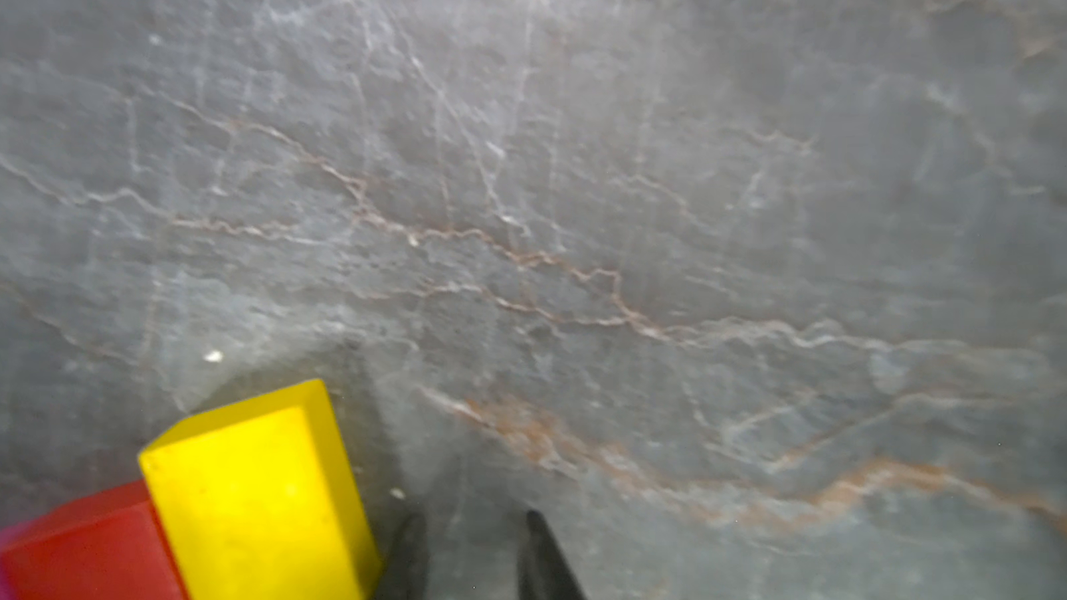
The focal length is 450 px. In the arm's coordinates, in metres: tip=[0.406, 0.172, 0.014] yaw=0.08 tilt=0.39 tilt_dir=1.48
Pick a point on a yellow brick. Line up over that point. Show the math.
Yellow brick: at (262, 524)
Where the gripper would land: (474, 523)
Offset right in the picture: about -0.039 m
Offset up in the picture: about 0.011 m
Picture right, in the arm's axes = (cos(yaw), sin(yaw)) = (cos(0.08), sin(0.08)) = (0.997, 0.080)
Picture up, in the arm's axes = (-sin(yaw), cos(yaw)) = (-0.080, 0.997)
Move = offset right * picture right + offset up * picture up = -0.039 * (0.997, 0.080) + 0.011 * (-0.080, 0.997) = (-0.040, 0.008) m
New position = tip + move = (0.406, 0.172) + (-0.040, 0.008) = (0.366, 0.180) m
Length of the move = sqrt((-0.040)^2 + 0.008^2) = 0.041 m
Already lined up (within 0.02 m)? 0.041 >= 0.02, so no
